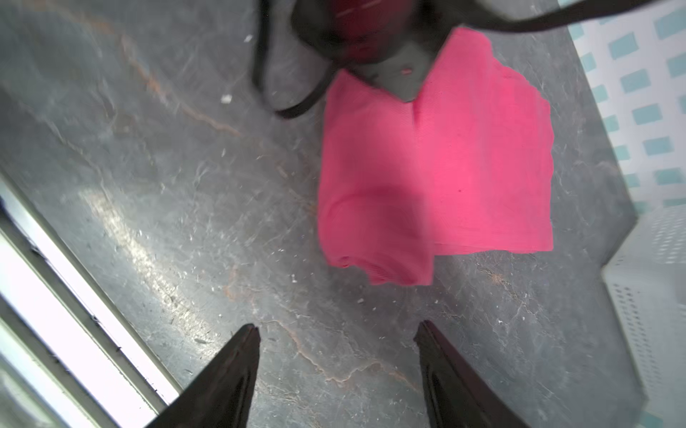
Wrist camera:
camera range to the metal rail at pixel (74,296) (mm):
176
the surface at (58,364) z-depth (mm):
170
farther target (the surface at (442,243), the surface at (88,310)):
surface at (442,243)
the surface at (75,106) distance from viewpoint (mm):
182
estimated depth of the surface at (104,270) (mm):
183
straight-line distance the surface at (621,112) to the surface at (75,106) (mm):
779
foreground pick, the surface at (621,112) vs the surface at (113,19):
surface at (113,19)
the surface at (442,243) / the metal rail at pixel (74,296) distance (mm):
347
